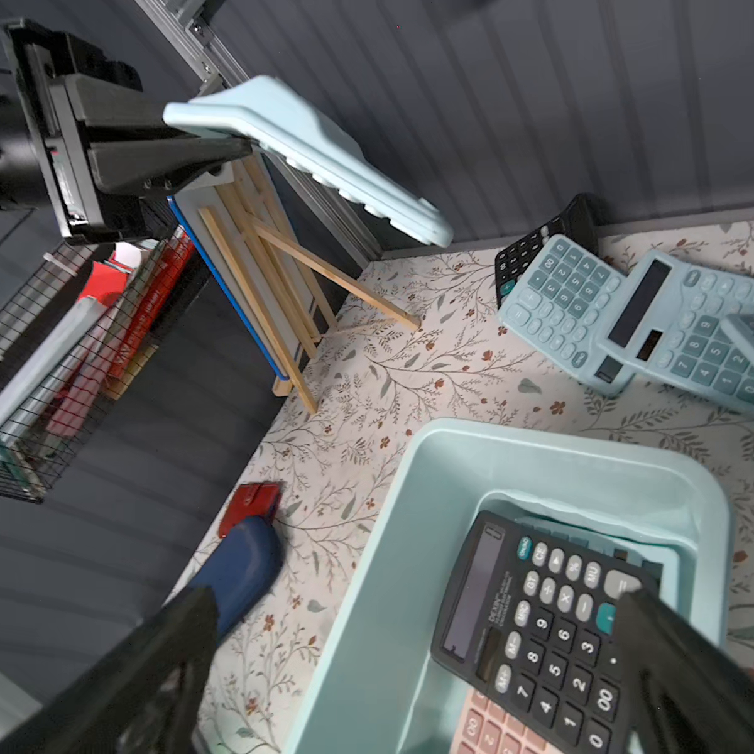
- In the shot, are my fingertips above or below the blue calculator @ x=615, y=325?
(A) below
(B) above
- A
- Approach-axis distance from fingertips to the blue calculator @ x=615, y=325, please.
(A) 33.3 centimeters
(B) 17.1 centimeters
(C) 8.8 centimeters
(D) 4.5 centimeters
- A
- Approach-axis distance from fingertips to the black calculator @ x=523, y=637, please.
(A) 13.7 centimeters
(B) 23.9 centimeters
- A
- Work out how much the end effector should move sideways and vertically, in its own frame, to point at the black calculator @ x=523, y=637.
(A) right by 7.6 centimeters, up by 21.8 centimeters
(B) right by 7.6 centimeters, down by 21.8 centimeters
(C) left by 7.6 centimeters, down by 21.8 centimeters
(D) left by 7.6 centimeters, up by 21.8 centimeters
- B
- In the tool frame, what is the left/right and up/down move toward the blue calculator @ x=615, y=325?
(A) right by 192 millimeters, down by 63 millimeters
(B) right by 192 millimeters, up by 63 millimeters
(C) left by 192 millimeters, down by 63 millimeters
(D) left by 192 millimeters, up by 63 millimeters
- A
